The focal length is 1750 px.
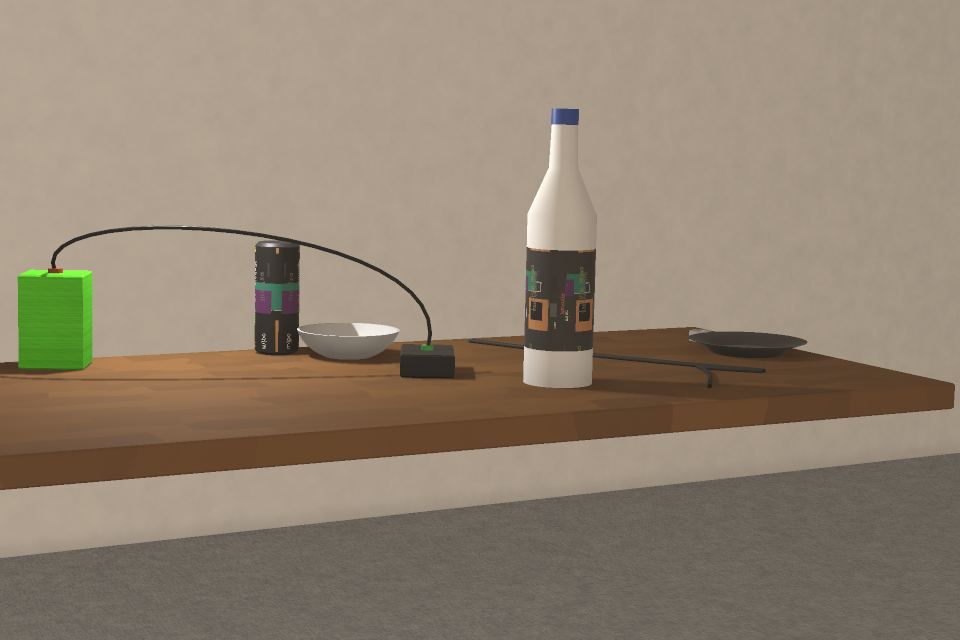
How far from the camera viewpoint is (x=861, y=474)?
5.338 metres

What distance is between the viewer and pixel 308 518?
4.567m

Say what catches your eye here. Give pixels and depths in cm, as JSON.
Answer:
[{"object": "bottle", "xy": [560, 268], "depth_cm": 188.2}]

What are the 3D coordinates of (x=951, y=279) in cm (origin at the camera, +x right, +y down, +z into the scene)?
(150.9, -13.0, 559.6)

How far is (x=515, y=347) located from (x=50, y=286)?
0.584 m

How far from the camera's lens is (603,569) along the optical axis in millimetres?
4195

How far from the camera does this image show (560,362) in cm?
189.6

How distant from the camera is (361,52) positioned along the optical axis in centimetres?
448.0

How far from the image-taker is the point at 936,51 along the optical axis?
5446 millimetres

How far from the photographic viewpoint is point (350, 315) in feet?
14.947

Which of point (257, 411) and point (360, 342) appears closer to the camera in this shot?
point (257, 411)

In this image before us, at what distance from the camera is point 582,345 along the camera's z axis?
190.2 centimetres

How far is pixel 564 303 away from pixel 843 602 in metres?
2.297

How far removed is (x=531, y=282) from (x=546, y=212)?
0.260ft

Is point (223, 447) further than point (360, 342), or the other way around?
point (360, 342)

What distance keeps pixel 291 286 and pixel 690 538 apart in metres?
2.618

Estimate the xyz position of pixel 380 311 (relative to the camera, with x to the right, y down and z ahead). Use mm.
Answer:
(-262, -22, 4598)

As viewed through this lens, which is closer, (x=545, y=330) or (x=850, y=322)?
(x=545, y=330)
